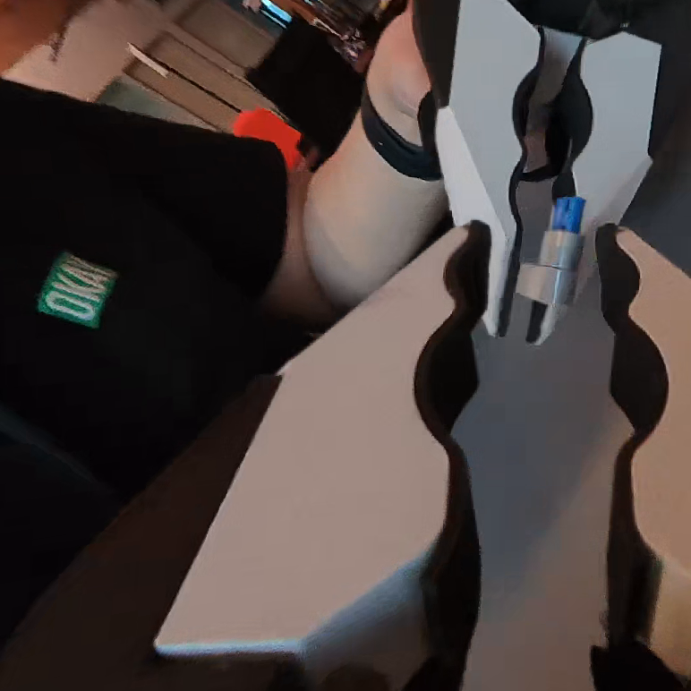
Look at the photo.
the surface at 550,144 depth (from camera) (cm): 25
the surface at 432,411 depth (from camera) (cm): 9
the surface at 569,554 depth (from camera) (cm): 20
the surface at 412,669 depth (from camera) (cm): 8
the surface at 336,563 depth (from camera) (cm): 8
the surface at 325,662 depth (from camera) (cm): 7
